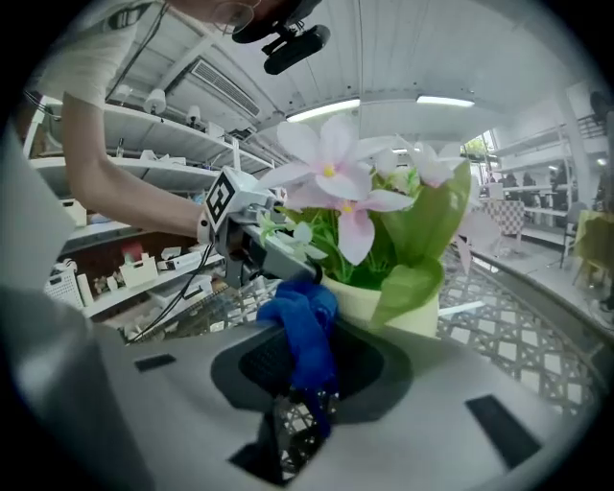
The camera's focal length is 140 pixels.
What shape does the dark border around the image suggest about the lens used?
A wide fisheye lens
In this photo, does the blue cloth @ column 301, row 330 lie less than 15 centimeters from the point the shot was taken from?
yep
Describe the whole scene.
A hand-held gripper device holds a bunched blue cloth beside a light-coloured pot of pale pink flowers with green leaves. A person's arm reaches in from the left, with a white device bearing a black-and-white marker near the hand. Behind are white shelves with various items in a bright room with ceiling strip lights.
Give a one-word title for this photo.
Flowers
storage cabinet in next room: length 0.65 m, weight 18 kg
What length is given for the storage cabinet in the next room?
0.65 m
